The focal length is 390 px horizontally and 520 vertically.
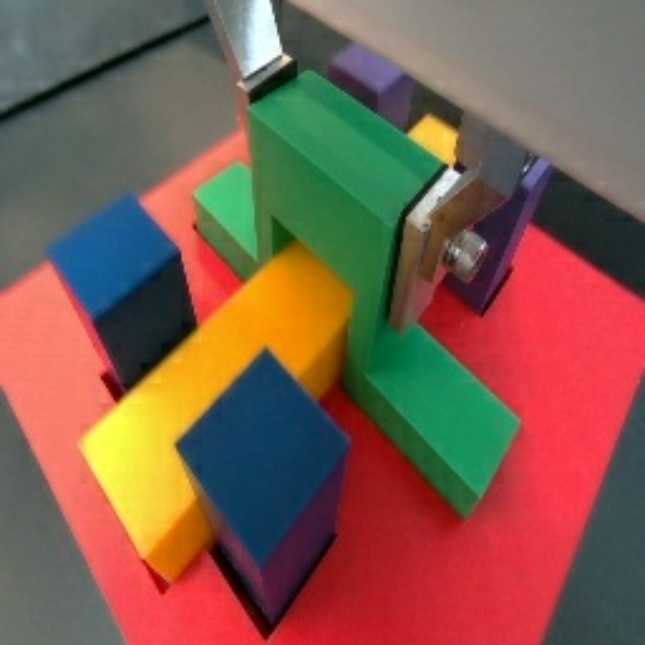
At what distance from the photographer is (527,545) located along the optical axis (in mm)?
137

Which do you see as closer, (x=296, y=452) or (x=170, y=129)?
(x=296, y=452)

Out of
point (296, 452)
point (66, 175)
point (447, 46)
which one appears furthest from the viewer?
point (66, 175)

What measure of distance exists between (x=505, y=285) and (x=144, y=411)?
0.554 feet

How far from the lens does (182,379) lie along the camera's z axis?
131mm

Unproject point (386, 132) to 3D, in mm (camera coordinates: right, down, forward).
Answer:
(22, -45, 124)

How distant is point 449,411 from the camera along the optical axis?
0.140 metres

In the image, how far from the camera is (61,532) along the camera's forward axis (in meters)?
0.184

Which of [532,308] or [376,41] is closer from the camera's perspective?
[376,41]

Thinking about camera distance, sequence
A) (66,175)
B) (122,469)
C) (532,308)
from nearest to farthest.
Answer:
(122,469)
(532,308)
(66,175)

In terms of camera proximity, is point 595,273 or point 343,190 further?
point 595,273

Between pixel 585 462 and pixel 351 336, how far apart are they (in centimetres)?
10.0

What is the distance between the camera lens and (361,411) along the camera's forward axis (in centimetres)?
16.0

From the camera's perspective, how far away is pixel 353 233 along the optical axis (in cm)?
11.5

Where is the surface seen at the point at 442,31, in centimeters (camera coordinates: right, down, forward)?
(2.2, -3.7, 6.7)

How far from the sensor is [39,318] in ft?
0.575

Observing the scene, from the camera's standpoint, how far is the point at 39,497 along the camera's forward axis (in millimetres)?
192

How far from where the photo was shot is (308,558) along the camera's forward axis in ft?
0.385

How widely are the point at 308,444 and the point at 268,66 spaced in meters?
0.096

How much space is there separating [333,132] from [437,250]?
1.74 inches

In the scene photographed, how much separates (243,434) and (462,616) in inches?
3.49

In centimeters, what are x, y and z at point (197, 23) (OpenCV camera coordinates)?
(-13.0, -24.7, 43.0)

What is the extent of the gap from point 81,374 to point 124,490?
0.067 m
